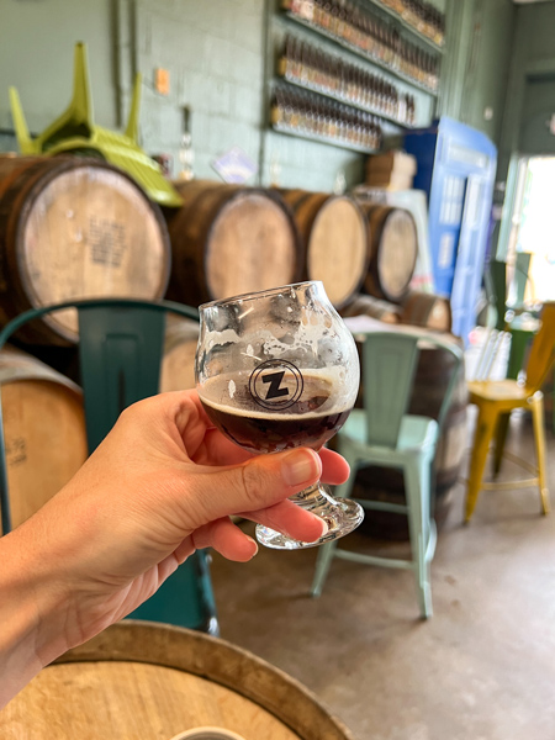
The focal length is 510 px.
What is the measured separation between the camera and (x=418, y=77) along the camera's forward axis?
5410mm

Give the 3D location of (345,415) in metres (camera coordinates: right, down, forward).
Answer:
(0.09, 0.06, 0.65)

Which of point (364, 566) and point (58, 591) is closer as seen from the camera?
point (58, 591)

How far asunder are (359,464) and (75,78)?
189 cm

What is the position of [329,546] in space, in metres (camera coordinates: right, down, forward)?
(0.20, 0.68, 1.97)

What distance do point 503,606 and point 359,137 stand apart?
4164 mm

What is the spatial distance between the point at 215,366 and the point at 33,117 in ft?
7.76

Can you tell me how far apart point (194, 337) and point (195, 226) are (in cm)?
54

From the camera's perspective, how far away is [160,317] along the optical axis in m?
1.27

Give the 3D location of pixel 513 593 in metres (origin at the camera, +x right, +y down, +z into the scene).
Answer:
(0.96, 0.91, 2.08)

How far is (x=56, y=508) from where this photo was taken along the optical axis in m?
0.59

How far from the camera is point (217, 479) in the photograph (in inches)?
22.0

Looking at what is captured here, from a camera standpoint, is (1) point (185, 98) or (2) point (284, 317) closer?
(2) point (284, 317)

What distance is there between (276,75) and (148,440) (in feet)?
12.4

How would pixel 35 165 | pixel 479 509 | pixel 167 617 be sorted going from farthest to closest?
pixel 479 509
pixel 35 165
pixel 167 617

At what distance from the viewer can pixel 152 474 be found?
0.59 m

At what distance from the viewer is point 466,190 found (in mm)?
6180

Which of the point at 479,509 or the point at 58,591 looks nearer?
the point at 58,591

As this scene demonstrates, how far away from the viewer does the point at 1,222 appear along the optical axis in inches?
56.1

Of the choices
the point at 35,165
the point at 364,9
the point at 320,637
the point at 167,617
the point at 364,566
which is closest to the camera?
the point at 167,617

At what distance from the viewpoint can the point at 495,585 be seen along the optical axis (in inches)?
83.6

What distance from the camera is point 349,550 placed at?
231 cm

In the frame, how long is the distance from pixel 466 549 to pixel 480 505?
1.50ft
